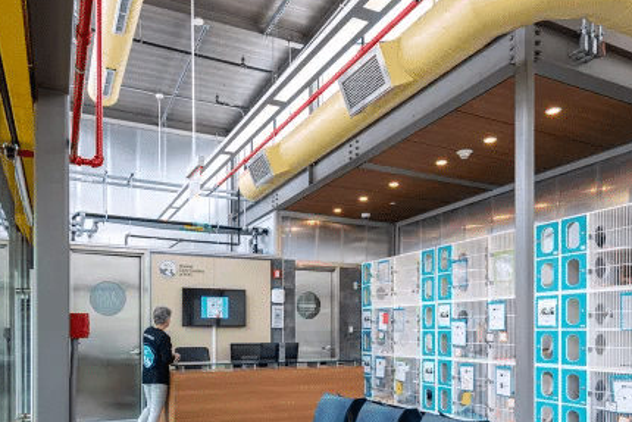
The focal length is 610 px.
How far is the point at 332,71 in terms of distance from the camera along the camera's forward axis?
8.96 meters

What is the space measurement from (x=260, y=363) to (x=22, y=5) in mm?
5817

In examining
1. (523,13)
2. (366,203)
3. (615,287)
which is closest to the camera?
(523,13)

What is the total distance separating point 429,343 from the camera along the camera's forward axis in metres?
9.01

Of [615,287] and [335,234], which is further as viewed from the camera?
[335,234]

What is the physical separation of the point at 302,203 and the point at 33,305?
25.7 feet

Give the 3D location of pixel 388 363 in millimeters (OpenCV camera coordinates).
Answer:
(1176, 2499, 10083)

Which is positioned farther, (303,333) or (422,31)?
(303,333)

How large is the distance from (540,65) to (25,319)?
5.21 metres

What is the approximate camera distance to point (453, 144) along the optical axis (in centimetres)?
770

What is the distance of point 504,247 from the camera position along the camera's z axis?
7745 millimetres

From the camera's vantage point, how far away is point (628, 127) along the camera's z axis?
286 inches

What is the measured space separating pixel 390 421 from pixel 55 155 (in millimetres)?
2876

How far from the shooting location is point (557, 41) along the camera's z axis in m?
5.57

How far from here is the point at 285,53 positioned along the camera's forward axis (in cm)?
972

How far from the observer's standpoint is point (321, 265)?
11.8 metres

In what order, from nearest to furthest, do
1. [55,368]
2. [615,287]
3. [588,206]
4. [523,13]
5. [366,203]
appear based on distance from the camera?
1. [55,368]
2. [523,13]
3. [615,287]
4. [588,206]
5. [366,203]

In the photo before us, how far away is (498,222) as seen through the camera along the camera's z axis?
10260mm

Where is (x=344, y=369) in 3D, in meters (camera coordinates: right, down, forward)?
(0.36, 2.06, 7.97)

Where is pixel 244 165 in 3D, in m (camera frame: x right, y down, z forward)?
(-1.06, -0.67, 8.93)

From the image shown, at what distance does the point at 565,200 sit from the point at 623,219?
296 cm

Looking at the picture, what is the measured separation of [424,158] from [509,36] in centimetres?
281
